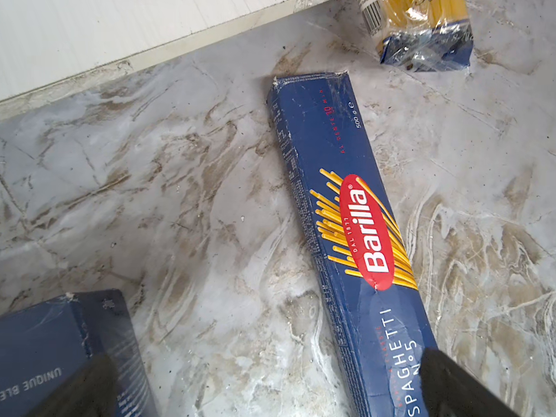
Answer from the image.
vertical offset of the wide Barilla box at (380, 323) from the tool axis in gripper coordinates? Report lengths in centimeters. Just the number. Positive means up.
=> -9
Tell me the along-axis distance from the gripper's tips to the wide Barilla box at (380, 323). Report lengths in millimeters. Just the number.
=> 93
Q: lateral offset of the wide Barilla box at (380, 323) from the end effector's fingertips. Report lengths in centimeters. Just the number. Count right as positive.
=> +8
